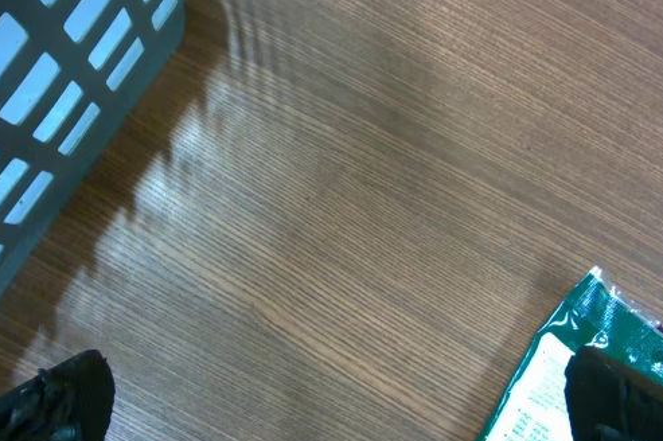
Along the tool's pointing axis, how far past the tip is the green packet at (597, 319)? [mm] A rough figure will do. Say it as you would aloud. One hundred twenty-eight millimetres
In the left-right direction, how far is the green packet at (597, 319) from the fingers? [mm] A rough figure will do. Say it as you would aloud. One hundred forty-nine millimetres right
